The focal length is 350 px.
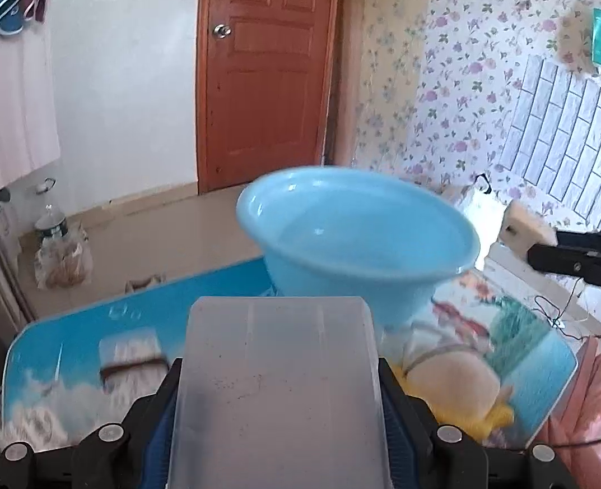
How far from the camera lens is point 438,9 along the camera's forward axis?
1.38m

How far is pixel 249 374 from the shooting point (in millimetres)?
95

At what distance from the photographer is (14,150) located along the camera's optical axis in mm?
656

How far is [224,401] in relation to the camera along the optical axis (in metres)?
0.09

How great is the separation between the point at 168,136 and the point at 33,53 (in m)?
0.95

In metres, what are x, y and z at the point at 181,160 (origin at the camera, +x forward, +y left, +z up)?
(1.663, 0.601, 0.440)

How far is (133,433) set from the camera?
0.07m

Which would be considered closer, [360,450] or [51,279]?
[360,450]

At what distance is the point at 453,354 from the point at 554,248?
0.349 ft

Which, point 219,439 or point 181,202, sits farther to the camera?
point 181,202

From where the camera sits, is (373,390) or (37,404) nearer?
(373,390)

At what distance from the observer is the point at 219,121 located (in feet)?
5.55

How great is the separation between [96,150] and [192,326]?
1585 mm

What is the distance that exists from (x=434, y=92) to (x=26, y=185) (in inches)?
79.43

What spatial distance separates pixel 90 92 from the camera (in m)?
1.18

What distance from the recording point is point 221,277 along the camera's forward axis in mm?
381

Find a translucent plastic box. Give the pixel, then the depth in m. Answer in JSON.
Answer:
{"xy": [276, 434], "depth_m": 0.082}

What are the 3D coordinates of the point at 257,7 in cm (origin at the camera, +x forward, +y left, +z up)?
(146.8, 19.4, 123.5)
